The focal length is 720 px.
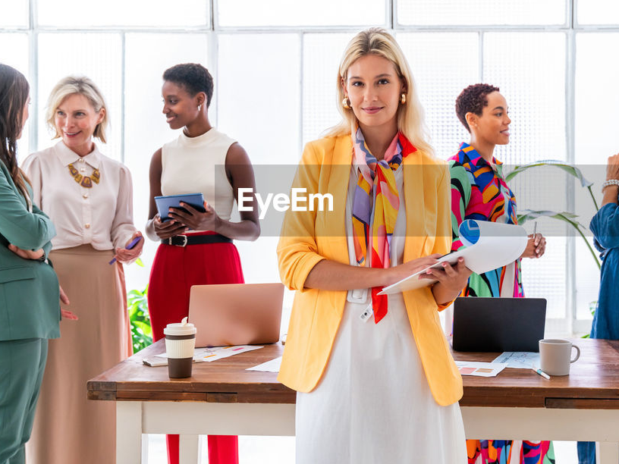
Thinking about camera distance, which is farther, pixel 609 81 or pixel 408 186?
pixel 609 81

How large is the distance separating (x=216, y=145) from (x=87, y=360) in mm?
965

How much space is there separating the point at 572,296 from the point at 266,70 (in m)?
2.54

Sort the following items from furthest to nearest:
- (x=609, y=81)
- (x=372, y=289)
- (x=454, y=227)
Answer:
(x=609, y=81) > (x=454, y=227) > (x=372, y=289)

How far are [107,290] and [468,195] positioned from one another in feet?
4.77

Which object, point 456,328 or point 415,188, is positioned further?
point 456,328

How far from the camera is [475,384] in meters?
1.84

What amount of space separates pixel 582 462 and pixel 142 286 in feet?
10.6

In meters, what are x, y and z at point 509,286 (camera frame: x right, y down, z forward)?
(0.78, 0.22, 2.80)

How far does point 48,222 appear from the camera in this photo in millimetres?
2426

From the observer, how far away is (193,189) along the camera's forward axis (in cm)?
290

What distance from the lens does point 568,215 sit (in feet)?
12.0

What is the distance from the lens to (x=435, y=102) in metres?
4.76

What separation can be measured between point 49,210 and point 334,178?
157cm

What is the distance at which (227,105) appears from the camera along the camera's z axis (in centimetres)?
490

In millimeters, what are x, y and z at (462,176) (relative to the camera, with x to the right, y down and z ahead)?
(590, -215, 2751)

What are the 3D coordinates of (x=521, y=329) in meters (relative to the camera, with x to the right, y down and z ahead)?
(0.65, 0.30, 2.20)

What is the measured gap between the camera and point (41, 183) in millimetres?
2895

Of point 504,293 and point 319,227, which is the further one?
point 504,293

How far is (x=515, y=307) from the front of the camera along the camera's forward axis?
219 cm

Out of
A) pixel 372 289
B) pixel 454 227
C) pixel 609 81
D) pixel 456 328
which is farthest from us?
pixel 609 81

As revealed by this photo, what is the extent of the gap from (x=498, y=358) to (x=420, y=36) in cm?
308

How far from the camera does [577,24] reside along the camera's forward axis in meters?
4.62
